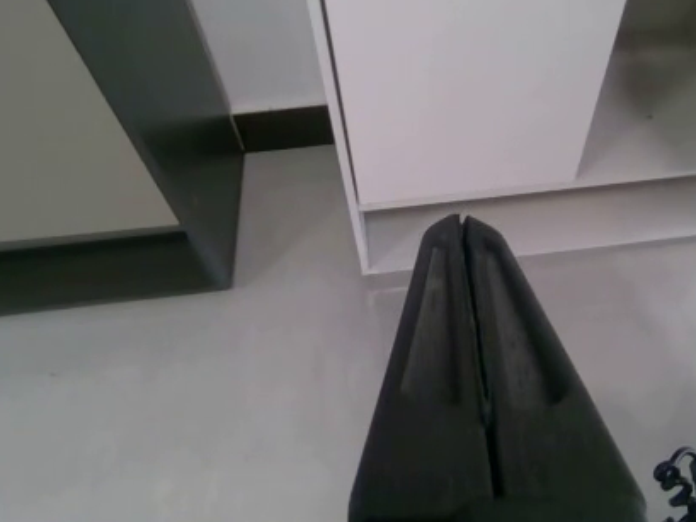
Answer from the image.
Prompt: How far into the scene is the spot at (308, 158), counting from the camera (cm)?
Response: 89.9 centimeters

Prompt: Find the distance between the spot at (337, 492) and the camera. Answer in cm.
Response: 60.5 centimeters

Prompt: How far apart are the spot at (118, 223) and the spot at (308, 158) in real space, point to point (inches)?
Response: 13.3 inches

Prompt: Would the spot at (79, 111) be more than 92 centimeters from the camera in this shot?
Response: no

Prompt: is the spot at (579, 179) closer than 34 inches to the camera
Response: yes

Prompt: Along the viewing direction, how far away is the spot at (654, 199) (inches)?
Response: 28.8 inches

